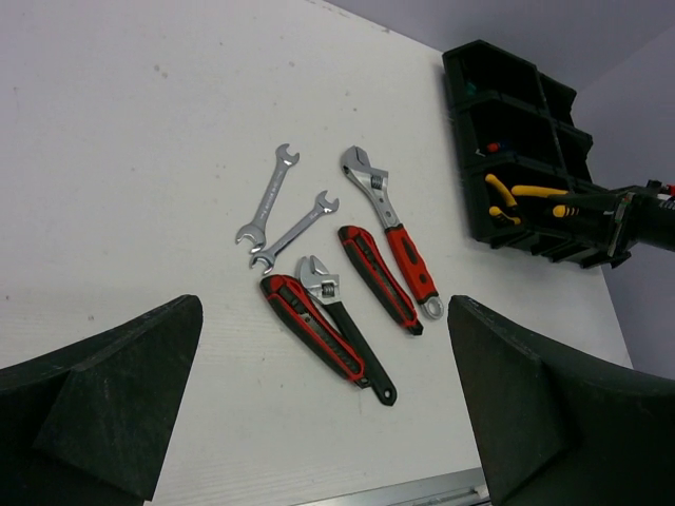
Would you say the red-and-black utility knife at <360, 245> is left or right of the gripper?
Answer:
Right.
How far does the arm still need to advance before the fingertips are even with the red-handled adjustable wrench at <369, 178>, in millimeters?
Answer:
347mm.
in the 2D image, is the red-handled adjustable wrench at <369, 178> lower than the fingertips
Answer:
No.
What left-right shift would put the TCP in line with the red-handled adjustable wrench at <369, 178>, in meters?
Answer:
0.045m right.
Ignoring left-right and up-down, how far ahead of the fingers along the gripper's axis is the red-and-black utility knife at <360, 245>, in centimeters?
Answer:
24.3cm.
